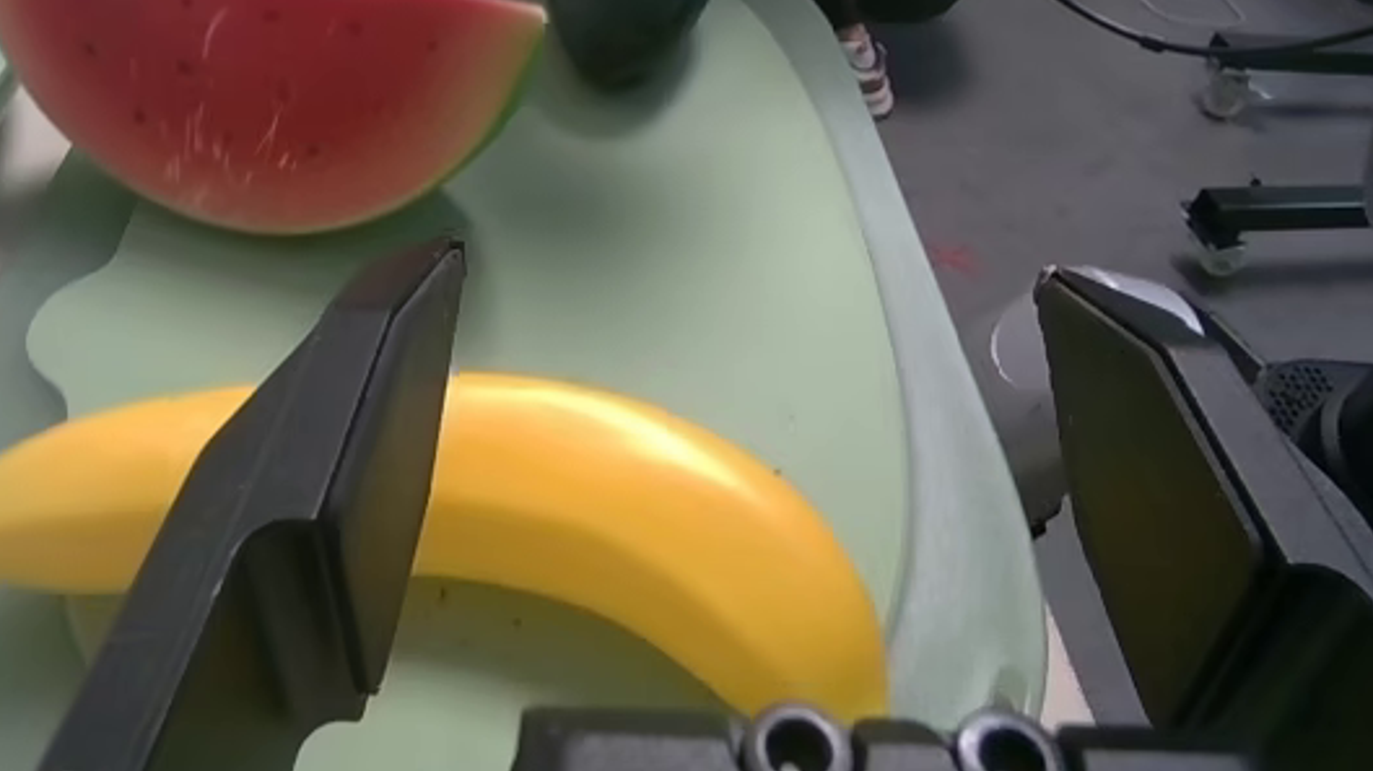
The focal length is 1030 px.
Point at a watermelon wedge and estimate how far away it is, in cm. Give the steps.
Pixel: (253, 73)
Edge pixels: (2, 45), (487, 136)
Span in pixels = √((487 - 2)² + (136 - 45)²) = 493 px
True span ≈ 10.1 cm
Depth = focal length · true span / span in pixels = 1030 · 10.1 / 493 = 21.1 cm
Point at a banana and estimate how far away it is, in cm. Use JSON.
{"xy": [484, 504], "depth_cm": 15.9}
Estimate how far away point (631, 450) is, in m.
0.161
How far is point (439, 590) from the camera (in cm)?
18.2
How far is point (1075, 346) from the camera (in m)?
0.115
